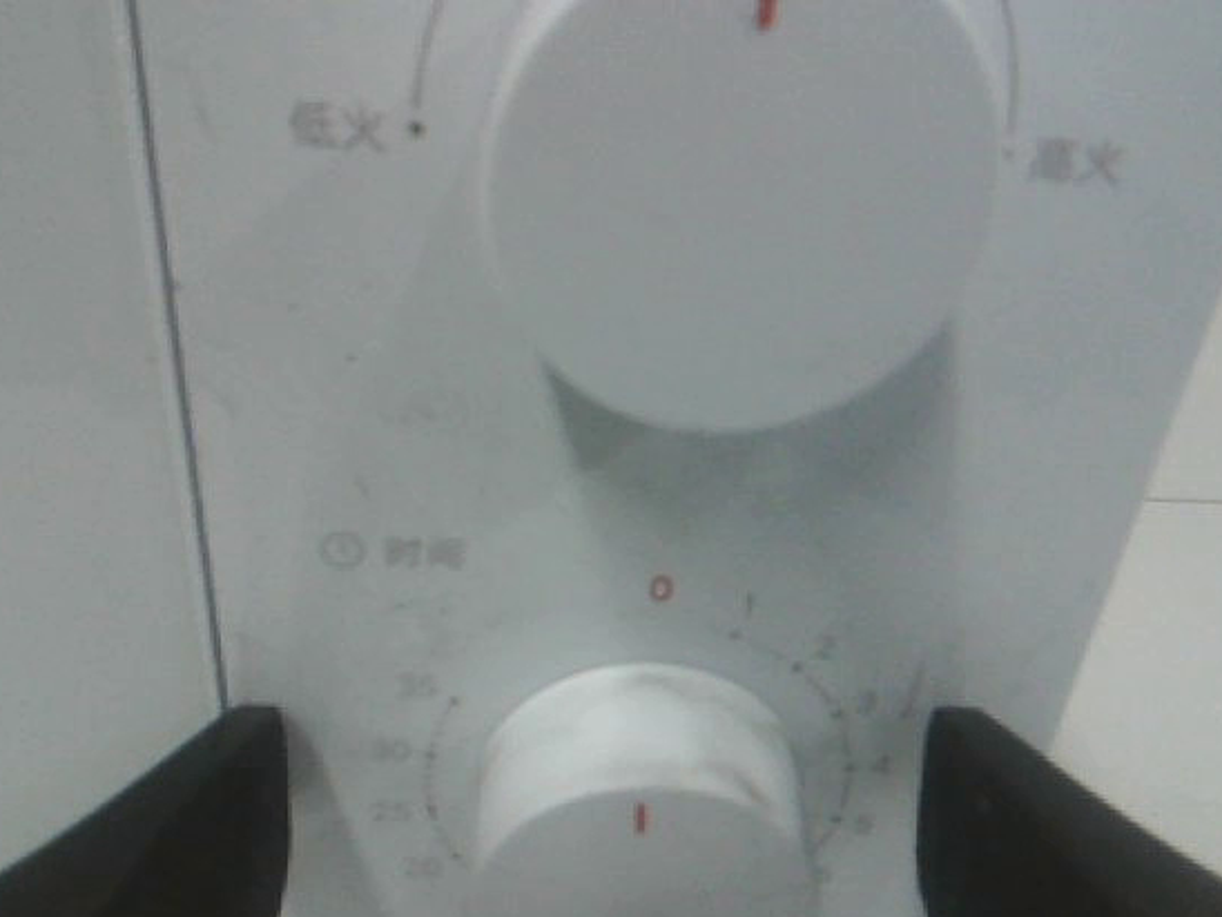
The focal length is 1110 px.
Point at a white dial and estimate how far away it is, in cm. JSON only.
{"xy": [734, 206], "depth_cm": 7.8}
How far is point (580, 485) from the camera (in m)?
0.109
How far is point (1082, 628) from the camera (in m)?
0.119
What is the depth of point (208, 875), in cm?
9.4
